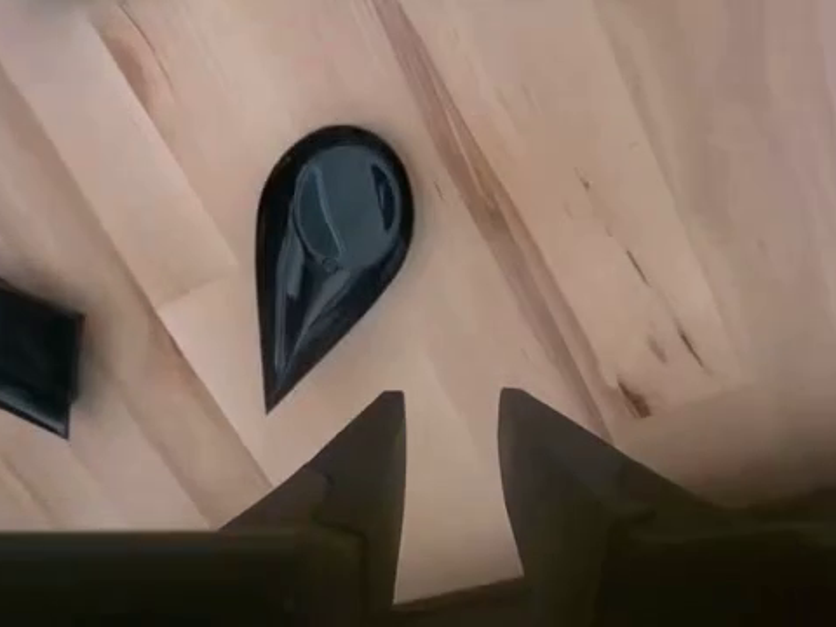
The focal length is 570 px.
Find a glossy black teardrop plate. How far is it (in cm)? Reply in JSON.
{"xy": [333, 234], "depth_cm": 18.4}
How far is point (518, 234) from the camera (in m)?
0.189
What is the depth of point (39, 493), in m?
0.292
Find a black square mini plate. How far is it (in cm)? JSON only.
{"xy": [13, 333], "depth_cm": 23.6}
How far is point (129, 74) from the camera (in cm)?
19.7
